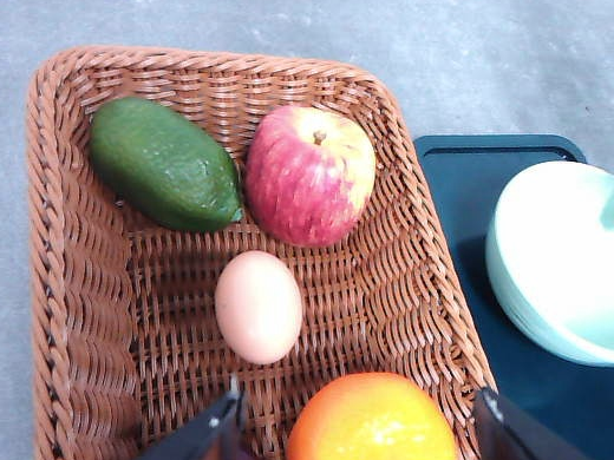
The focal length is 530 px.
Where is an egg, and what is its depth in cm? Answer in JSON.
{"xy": [259, 300], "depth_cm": 26.2}
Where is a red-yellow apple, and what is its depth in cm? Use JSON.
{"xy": [311, 158], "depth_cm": 26.9}
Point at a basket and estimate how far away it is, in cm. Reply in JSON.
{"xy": [132, 356], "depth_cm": 26.9}
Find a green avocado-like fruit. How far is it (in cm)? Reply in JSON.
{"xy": [162, 162], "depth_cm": 26.5}
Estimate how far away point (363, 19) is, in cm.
45.5
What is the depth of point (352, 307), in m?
0.32
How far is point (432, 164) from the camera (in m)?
0.40
